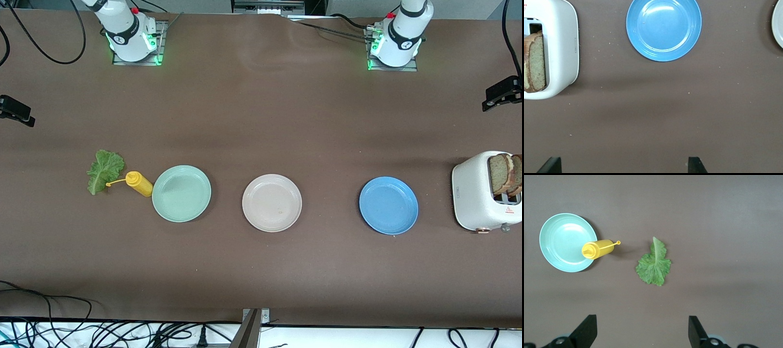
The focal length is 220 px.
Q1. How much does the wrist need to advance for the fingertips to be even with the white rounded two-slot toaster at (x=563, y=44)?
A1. ~31.2 centimeters

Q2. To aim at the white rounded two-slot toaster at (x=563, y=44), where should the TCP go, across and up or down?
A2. Left: 15.4 centimeters, up: 11.2 centimeters

